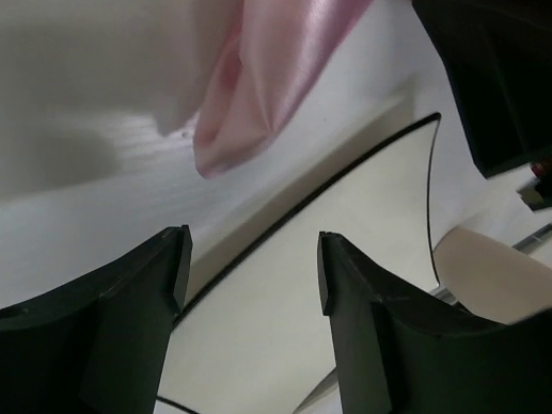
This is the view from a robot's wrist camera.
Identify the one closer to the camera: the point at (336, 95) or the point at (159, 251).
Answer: The point at (159, 251) is nearer the lens.
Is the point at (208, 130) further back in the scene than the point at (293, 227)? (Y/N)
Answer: N
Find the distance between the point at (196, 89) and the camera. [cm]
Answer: Roughly 15.3 cm.
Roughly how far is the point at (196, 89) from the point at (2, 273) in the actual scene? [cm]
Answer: ~9.3 cm
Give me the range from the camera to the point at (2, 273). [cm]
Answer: Roughly 14.1 cm from the viewpoint.
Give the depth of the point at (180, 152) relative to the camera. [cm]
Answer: About 16.1 cm.
